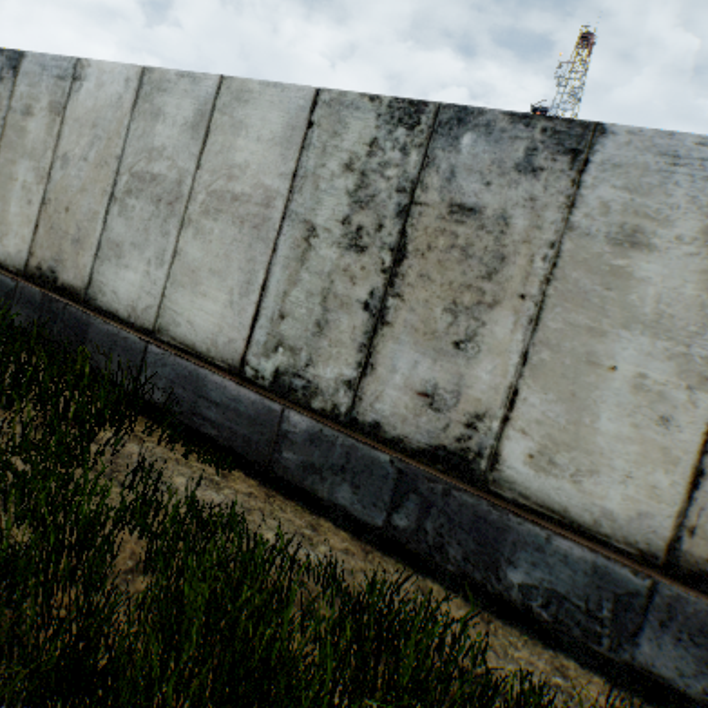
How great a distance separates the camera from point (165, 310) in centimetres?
614

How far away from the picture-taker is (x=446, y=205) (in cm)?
486

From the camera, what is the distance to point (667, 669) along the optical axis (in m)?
4.46

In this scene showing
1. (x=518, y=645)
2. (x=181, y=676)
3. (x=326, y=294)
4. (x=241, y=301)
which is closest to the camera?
(x=181, y=676)

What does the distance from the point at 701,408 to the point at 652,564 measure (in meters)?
1.12

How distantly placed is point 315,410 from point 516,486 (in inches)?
69.9

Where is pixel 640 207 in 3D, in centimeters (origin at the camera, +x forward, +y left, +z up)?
(432, -204, 109)

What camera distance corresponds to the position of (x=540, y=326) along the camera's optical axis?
15.2 feet

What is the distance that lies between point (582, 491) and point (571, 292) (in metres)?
1.44

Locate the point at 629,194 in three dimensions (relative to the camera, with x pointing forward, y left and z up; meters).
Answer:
(4.34, -1.98, 1.19)

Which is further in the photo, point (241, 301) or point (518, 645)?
point (241, 301)

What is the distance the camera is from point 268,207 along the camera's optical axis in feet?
18.2

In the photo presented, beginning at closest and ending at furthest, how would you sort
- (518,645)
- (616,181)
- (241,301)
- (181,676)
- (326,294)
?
(181,676) → (616,181) → (518,645) → (326,294) → (241,301)

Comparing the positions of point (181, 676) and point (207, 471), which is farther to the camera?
point (207, 471)

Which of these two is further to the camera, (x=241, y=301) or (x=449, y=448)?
(x=241, y=301)

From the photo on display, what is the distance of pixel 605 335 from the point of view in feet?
14.7

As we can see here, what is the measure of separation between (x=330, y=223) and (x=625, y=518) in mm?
3222

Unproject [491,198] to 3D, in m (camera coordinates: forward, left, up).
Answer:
(4.72, -1.10, 1.29)

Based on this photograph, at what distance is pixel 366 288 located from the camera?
519 cm

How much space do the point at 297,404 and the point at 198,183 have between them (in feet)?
8.44

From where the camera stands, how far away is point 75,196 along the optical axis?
21.9 ft

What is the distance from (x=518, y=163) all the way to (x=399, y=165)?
3.27 feet

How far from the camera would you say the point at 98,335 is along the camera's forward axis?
256 inches
